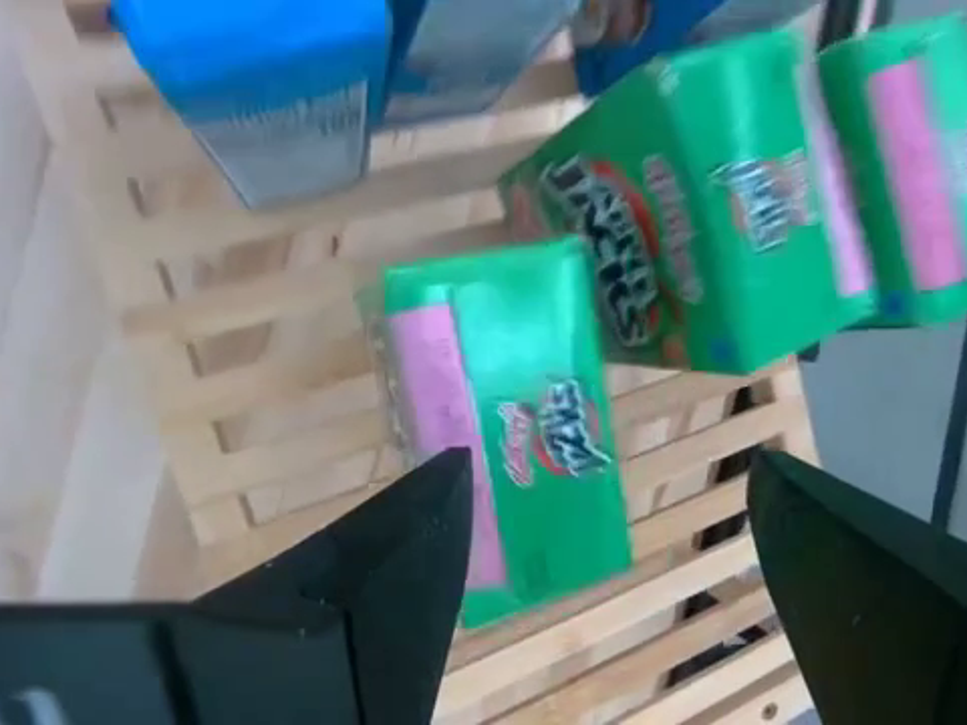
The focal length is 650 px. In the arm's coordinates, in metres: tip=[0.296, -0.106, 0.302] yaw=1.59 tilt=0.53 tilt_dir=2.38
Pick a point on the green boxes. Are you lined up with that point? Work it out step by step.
Green boxes: pixel (544, 480)
Going straight down, the gripper lands at: (547, 455)
Error right in the image: about -0.001 m
Error up in the image: about -0.005 m
Image right, in the arm's axes = (cos(yaw), sin(yaw)) = (cos(1.59), sin(1.59)) = (-0.019, 1.000)
Image up, in the arm's axes = (-sin(yaw), cos(yaw)) = (-1.000, -0.019)
Move = error right * image right + error up * image up = -0.001 * (-0.019, 1.000) + (-0.005) * (-1.000, -0.019) = (0.005, -0.001) m
Goal = tip + move = (0.296, -0.106) + (0.005, -0.001) = (0.301, -0.107) m
Length of the move = sqrt(0.005^2 + (-0.001)^2) = 0.005 m
Lined up (within 0.02 m)? 0.005 < 0.02, so yes
